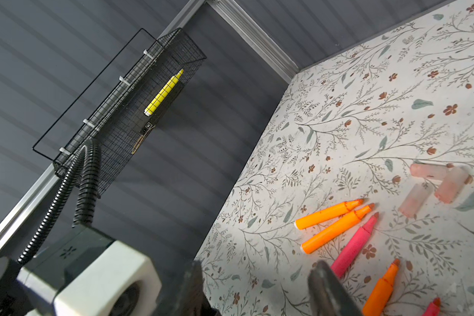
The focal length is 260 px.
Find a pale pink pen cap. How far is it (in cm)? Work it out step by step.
Location: (456, 177)
Edge pixels: (441, 201), (463, 168)
Span in the image = √((463 − 441)² + (201 − 168)²) = 40 px
Actual span ≈ 3.9 cm
Distance = focal length × actual span / span in the image = 260 × 3.9 / 40 = 25.4 cm
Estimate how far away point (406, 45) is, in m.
0.484
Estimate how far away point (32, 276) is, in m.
0.104
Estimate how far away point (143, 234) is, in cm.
64.8
